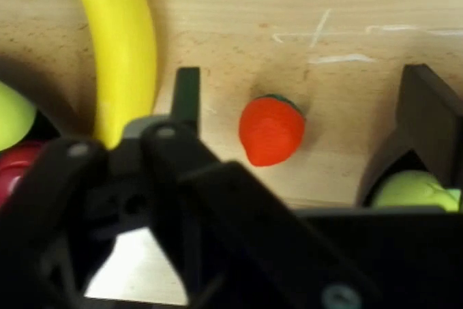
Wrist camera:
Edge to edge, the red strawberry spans 1.8 inches.
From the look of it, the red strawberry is 12.7 inches from the camera.
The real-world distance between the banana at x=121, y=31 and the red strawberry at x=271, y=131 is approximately 4.5 inches.
